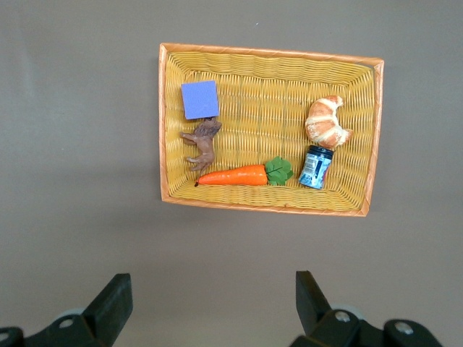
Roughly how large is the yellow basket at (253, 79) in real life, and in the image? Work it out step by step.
Physical size ≈ 39.5 cm
Edges: (159, 123), (378, 138)
Apparent size = √((378 − 159)² + (138 − 123)²) = 220 px
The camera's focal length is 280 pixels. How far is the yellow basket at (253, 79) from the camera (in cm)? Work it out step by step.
Distance from the camera = focal length × physical size ÷ apparent size = 280 × 39.5 ÷ 220 = 50.3 cm
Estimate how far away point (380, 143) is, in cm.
56.3
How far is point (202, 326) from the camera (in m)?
0.620
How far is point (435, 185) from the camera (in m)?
0.574
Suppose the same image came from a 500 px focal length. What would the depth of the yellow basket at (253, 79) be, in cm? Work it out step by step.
Distance from the camera = focal length × physical size ÷ apparent size = 500 × 39.5 ÷ 220 = 89.8 cm
